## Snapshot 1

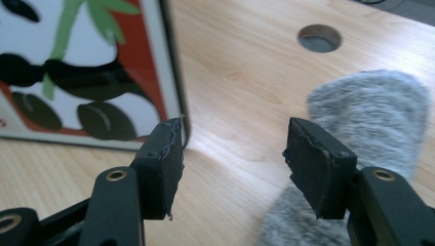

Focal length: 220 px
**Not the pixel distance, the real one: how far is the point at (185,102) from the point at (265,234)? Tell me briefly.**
Roughly 10.5 cm.

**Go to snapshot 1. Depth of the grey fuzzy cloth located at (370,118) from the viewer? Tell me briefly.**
Somewhere near 12.5 cm.

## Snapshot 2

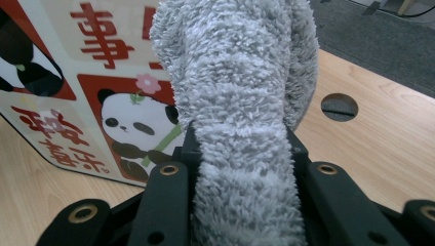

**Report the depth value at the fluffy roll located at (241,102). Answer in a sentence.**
It's about 7.4 cm away.

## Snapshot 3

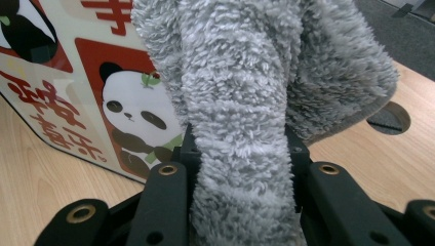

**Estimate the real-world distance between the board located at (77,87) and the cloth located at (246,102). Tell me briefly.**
Approximately 16.8 cm.

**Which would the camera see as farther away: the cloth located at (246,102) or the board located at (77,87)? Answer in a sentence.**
That's the board.

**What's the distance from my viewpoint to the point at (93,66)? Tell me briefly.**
15.5 cm or so.

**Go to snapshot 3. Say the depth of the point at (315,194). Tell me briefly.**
Maybe 6.5 cm.

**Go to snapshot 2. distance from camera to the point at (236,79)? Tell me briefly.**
Estimated at 7.4 cm.

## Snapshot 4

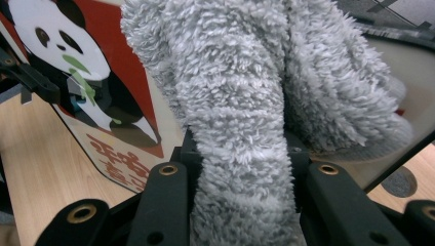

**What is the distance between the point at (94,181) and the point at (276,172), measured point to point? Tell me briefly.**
Roughly 38.1 cm in a straight line.

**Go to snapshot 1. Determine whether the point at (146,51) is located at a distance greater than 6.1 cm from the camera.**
yes

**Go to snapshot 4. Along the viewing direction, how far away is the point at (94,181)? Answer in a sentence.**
It's about 36.9 cm away.

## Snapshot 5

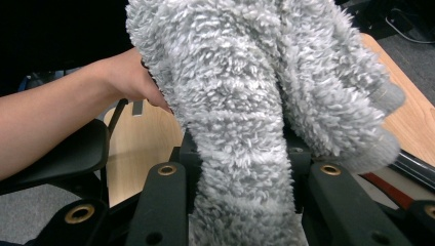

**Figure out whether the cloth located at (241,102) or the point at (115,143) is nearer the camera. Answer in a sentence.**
The cloth located at (241,102) is nearer.

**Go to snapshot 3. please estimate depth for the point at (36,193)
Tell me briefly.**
28.3 cm, roughly.

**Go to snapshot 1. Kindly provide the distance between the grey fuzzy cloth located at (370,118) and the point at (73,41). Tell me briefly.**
Close to 18.2 cm.

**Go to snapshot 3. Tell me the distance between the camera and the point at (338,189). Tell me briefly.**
About 6.3 cm.

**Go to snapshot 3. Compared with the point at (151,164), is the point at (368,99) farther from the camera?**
no

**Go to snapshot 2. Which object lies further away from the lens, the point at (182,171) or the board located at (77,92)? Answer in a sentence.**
The board located at (77,92), it's more distant.

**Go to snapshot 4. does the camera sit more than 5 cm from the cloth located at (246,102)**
yes

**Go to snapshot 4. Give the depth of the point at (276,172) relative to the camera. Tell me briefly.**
Close to 7.0 cm.

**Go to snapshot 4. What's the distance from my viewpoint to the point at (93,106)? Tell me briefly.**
Looks like 21.1 cm.

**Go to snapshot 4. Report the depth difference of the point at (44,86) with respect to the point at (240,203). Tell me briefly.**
Looks like 13.9 cm.

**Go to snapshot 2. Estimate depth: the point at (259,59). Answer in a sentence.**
It's about 7.4 cm away.

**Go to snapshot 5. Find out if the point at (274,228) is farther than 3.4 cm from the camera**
yes

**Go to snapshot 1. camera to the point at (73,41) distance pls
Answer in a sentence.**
The camera is 13.7 cm from the point at (73,41).

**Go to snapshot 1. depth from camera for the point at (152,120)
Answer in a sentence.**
That's 17.4 cm.

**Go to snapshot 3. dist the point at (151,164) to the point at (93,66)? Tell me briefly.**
Around 10.8 cm, point to point.

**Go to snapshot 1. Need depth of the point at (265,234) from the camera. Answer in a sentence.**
I'd estimate 14.2 cm.

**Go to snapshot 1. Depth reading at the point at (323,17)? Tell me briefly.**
Roughly 27.7 cm.

